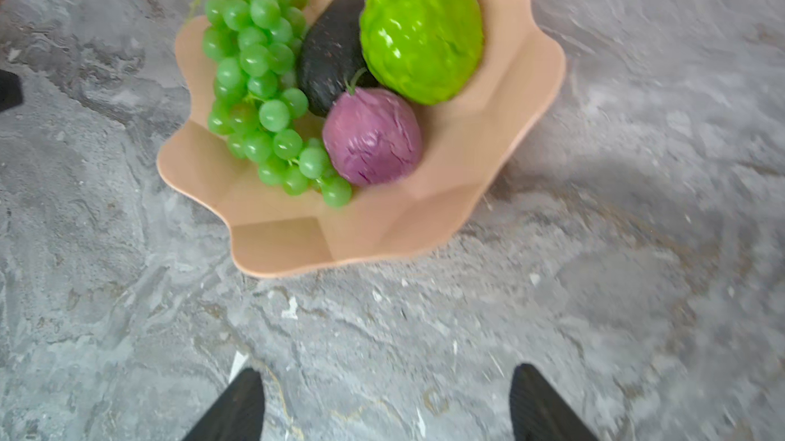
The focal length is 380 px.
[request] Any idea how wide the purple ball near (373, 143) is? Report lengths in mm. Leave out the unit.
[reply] 55
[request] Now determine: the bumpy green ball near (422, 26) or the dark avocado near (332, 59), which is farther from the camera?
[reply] dark avocado
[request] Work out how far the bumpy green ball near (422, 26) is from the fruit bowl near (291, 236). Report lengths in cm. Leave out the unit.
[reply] 13.5
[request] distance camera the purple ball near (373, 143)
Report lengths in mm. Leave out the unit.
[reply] 215
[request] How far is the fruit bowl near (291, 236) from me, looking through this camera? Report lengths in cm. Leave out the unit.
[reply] 22.3
